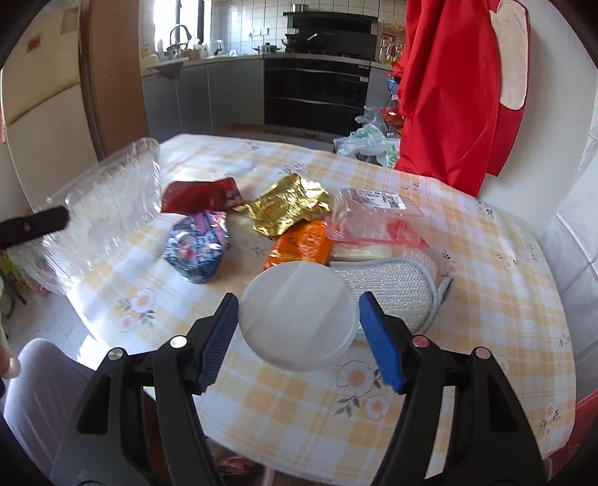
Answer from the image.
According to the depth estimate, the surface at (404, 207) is 0.286 meters from the camera.
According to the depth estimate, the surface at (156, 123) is 1.138 meters from the camera.
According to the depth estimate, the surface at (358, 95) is 1.522 meters from the camera.
